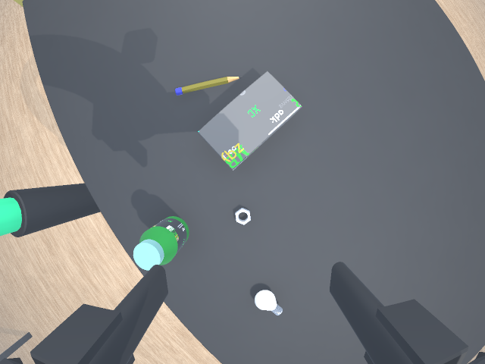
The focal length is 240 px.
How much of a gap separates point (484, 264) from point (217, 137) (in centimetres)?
63.9

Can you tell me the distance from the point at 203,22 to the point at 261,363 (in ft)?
1.871

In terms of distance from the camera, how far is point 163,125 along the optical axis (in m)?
0.325

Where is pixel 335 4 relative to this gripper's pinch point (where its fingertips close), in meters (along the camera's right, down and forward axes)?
(0.153, -0.362, 0.179)

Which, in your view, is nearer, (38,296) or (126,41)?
(126,41)

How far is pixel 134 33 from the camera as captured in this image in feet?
1.041

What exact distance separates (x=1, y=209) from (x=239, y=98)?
0.425m

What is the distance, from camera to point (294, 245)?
0.334 meters

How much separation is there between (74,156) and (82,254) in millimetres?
1026

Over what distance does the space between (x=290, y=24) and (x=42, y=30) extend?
494 millimetres

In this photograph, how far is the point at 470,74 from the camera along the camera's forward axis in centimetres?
32.1

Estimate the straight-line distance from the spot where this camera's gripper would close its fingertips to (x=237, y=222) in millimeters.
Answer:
185

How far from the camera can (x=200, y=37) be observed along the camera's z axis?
31.9 centimetres

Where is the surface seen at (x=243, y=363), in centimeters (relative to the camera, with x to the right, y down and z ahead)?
(0.2, 31.7, 34.4)

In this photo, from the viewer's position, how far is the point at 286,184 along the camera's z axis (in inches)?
12.98

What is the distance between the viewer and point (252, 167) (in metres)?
0.329

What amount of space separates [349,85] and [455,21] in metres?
1.837

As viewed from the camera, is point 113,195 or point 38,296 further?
point 38,296

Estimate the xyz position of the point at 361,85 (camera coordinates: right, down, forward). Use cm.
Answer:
(18.3, -14.8, 32.3)

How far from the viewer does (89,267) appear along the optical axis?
106.6 cm

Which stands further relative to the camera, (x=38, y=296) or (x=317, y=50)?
(x=38, y=296)

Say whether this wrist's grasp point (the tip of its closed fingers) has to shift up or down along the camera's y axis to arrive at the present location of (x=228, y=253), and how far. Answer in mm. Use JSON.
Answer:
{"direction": "down", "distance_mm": 40}

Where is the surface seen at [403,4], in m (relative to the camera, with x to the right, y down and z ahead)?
(0.314, -0.348, 0.314)

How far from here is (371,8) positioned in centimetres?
31.6

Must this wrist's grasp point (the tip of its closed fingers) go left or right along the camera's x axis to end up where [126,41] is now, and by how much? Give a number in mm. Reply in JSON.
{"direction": "left", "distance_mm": 192}
